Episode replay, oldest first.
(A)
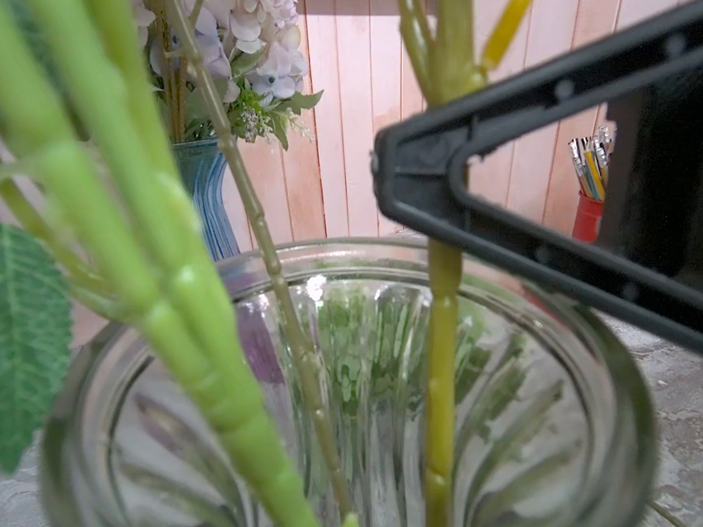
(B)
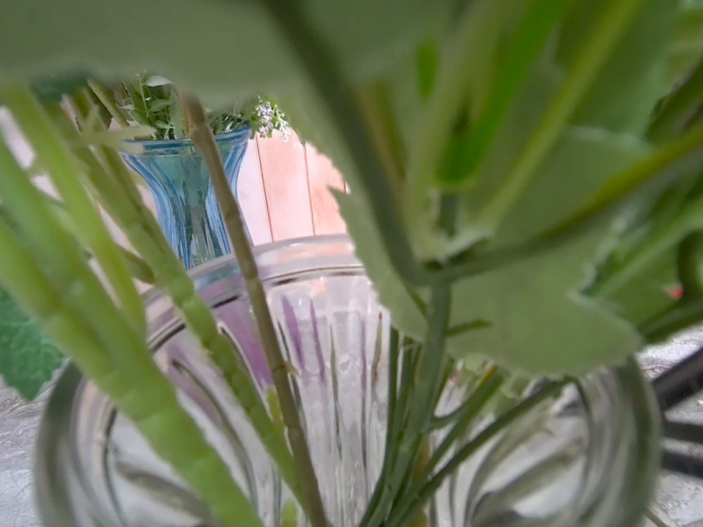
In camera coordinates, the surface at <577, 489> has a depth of 74 millimeters.
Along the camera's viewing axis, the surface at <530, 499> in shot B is 78 millimeters out.
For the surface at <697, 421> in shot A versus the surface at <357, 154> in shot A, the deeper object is the surface at <357, 154> in shot A.
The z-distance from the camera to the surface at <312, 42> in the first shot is 596 millimeters.
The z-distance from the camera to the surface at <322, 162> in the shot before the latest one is 651 millimeters.
